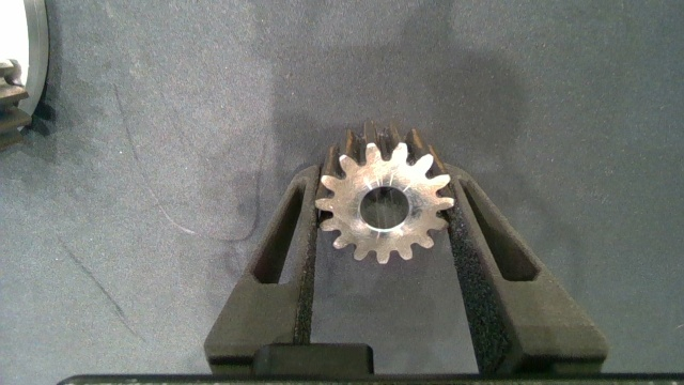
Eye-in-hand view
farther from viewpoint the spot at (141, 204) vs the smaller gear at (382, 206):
The spot at (141, 204).
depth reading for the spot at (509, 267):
86mm.
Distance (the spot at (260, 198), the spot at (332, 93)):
49mm.
